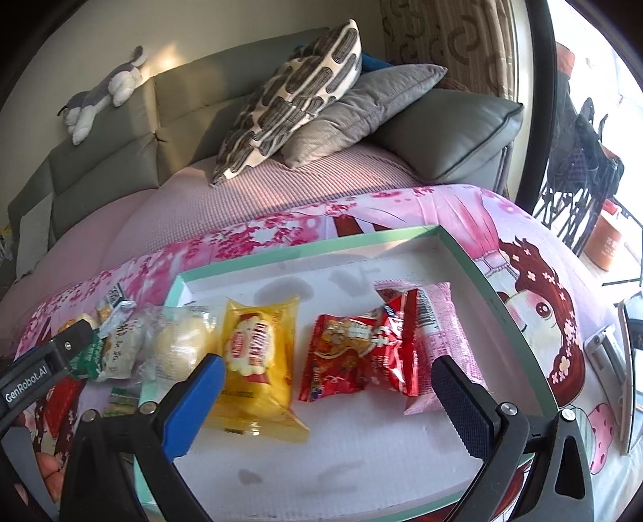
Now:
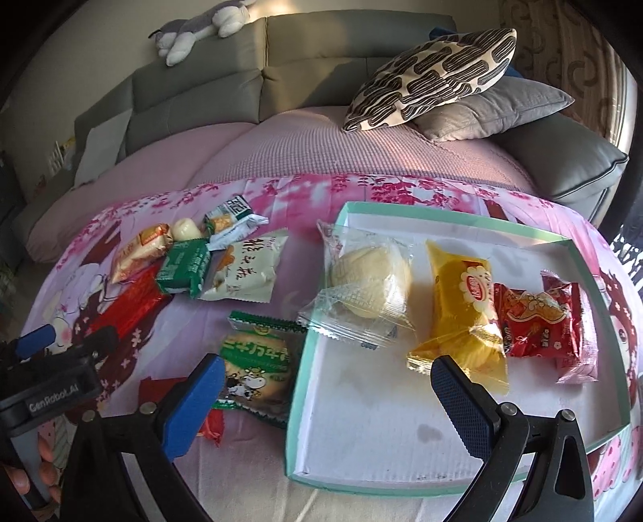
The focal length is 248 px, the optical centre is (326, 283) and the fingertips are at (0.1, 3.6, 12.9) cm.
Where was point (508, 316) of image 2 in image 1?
[316, 355]
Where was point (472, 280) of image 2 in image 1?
[238, 336]
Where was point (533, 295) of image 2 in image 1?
[335, 327]
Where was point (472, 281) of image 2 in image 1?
[237, 337]
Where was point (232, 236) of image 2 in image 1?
[113, 323]
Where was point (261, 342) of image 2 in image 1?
[122, 410]
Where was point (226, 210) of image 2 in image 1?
[107, 300]
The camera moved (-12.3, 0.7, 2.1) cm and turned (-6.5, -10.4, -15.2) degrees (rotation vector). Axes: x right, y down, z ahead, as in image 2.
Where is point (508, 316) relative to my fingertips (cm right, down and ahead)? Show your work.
Same point in image 1: (316, 355)
Lens distortion: too large to triangulate
Depth ≈ 14.8 cm
Right of the camera ≈ 13.7 cm
Down from the camera ≈ 2.5 cm
From the fingertips = (right, down, depth) - fingertips = (13.7, 2.5, 14.8) - (0.1, 3.6, 12.9) = (13.6, -1.1, 1.9) cm
Between the fingers? no
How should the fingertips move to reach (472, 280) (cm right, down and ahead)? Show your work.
Same point in image 1: (238, 336)
Lens distortion: too large to triangulate
Depth ≈ 13.5 cm
Right of the camera ≈ 9.1 cm
Down from the camera ≈ -0.2 cm
From the fingertips = (right, down, depth) - fingertips = (9.1, -0.2, 13.5) - (0.1, 3.6, 12.9) = (9.0, -3.8, 0.6) cm
Between the fingers? no
